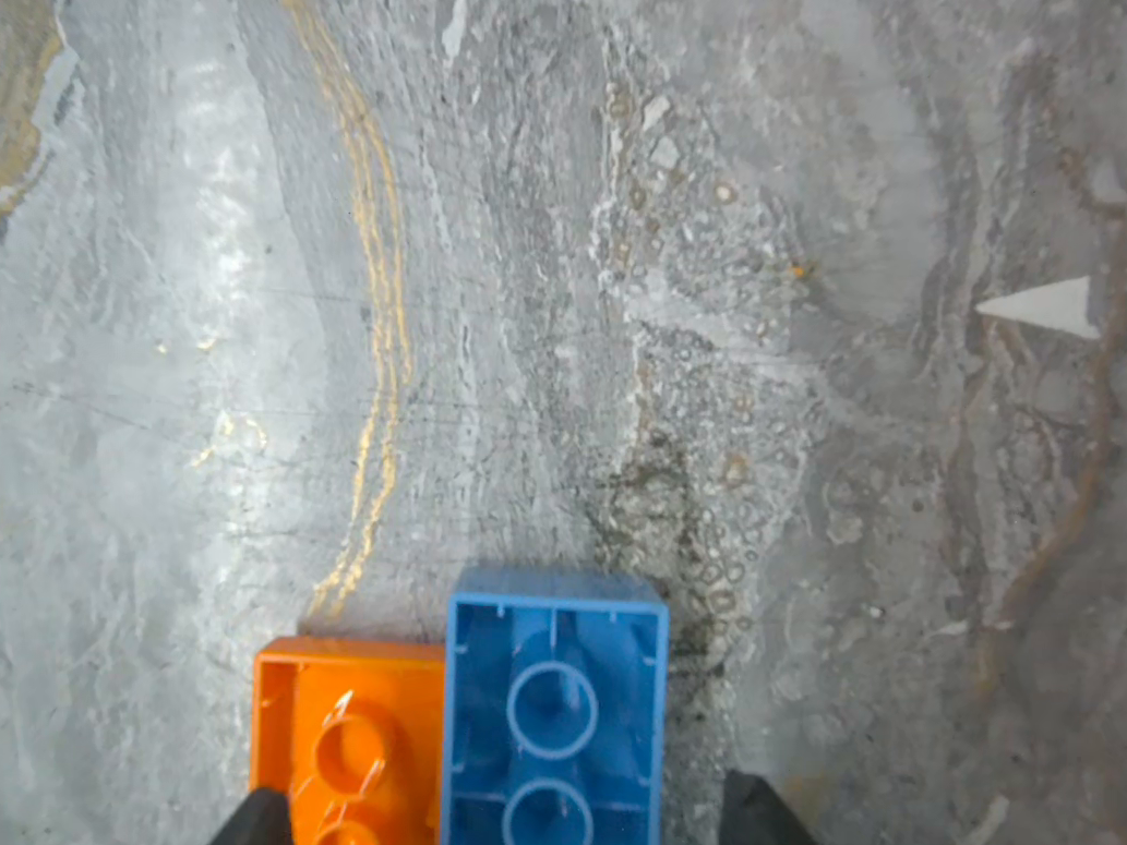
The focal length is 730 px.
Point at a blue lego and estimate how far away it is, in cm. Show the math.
Pixel: (555, 641)
Edges: (442, 818), (657, 823)
Size in pixels = √((657 - 442)² + (823 - 818)²) = 215 px
Real size ≈ 3.1 cm
Depth = focal length · real size / size in pixels = 730 · 3.1 / 215 = 10.5 cm
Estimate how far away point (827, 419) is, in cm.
12.6
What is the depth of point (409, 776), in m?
0.121
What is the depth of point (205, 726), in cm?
13.2
